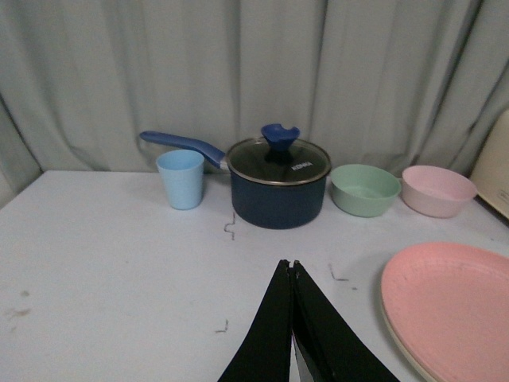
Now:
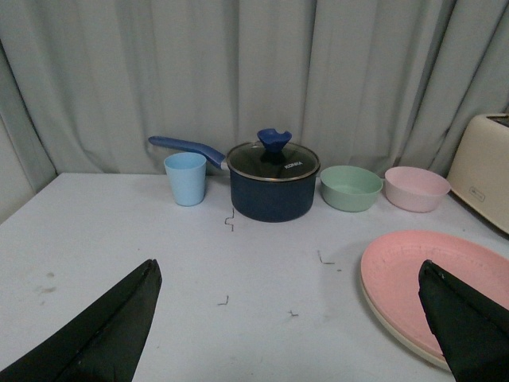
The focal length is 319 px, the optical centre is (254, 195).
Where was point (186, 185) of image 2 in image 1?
[181, 188]
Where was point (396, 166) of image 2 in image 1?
[414, 165]
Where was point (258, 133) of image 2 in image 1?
[262, 129]
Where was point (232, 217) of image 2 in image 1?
[233, 223]
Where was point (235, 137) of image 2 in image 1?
[236, 131]
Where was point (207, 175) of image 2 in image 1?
[206, 174]
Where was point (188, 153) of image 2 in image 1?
[183, 150]
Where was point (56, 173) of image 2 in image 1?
[41, 171]
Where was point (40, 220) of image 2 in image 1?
[19, 226]
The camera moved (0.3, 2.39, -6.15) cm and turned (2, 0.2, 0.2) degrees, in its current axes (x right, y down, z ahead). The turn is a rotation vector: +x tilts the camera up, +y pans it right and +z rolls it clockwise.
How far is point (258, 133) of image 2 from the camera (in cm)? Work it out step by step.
Same point in image 1: (262, 129)
Lens distortion: small
Without the rotation = (262, 129) rotated by (-2, -0.2, -0.2) degrees = (261, 141)
Disparity in y = 141 − 133 = 8 px, too small to triangulate
Estimated depth ≈ 55.3 cm
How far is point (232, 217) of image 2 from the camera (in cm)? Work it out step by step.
Same point in image 1: (233, 223)
Lens distortion: small
Without the rotation = (233, 223) rotated by (-2, -0.2, -0.2) degrees = (232, 234)
Disparity in y = 234 − 217 = 17 px
Pixels from centre = 234 − 195 = 39 px
Depth = (focal length × move down − pixels from centre × move ahead) / disparity = (319 × 2.39 − 39 × (-6.15)) / 17 = (762.41 − (-239.85)) / 17 = 1002.26 / 17 = 59.0 cm
